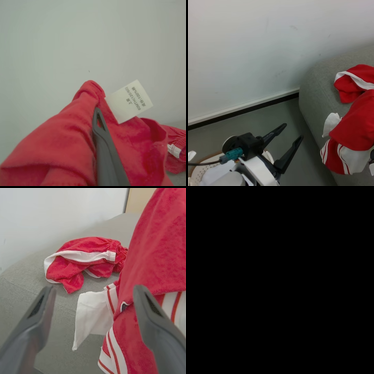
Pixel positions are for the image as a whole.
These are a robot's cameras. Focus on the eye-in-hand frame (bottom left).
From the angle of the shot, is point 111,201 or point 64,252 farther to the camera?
point 111,201

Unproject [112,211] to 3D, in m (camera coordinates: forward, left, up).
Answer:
(1.440, -0.147, 0.524)

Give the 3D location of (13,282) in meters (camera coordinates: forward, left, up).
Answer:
(0.494, 0.204, -0.003)

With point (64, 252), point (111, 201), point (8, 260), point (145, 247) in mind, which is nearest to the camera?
point (145, 247)

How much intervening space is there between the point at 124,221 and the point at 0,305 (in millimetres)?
716

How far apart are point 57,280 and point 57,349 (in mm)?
162

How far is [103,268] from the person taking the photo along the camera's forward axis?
18.39 inches

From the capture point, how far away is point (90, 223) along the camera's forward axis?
1180 mm

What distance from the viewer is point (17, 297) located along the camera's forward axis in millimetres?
478

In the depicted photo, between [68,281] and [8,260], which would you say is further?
[8,260]

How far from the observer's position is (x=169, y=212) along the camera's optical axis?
186mm

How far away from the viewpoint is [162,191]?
0.204 meters

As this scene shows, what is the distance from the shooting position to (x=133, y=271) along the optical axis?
0.215m

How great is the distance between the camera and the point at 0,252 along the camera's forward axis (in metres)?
0.639

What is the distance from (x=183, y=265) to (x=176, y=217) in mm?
45

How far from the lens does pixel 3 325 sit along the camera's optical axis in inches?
20.51

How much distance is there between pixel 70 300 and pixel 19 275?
165mm
